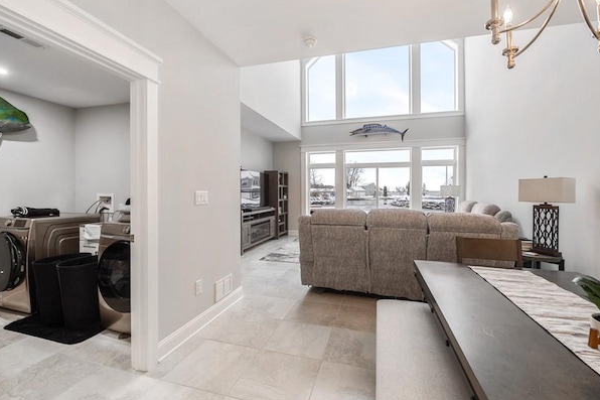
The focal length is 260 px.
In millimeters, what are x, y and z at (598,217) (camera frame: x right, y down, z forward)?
(2461, 144, 2146)

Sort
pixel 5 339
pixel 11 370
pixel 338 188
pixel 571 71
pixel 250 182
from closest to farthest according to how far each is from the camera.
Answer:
pixel 11 370
pixel 5 339
pixel 571 71
pixel 250 182
pixel 338 188

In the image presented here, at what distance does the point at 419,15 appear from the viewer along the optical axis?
1.96 m

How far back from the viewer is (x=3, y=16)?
1.08 metres

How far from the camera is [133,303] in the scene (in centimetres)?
169

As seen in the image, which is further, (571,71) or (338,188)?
(338,188)

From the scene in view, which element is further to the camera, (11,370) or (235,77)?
(235,77)

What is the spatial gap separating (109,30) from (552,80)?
398cm

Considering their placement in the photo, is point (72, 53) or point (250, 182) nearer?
point (72, 53)

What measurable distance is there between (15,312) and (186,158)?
232cm

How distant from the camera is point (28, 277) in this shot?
2.35 meters

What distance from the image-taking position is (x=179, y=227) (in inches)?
77.0

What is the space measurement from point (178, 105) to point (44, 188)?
7.80 feet

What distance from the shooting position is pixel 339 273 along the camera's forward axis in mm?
2802

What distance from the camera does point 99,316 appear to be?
2263 mm

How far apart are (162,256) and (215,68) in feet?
5.50

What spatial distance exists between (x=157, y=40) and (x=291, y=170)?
547 cm

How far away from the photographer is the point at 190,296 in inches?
81.8

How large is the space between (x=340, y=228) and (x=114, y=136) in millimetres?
2939

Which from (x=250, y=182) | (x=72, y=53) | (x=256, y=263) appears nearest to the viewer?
(x=72, y=53)

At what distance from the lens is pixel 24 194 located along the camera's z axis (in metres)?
2.84

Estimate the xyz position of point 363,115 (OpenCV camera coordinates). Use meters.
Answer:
(1.72, -2.25, 7.07)

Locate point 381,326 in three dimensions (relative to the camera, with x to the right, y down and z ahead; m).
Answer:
(0.43, 0.68, 1.38)
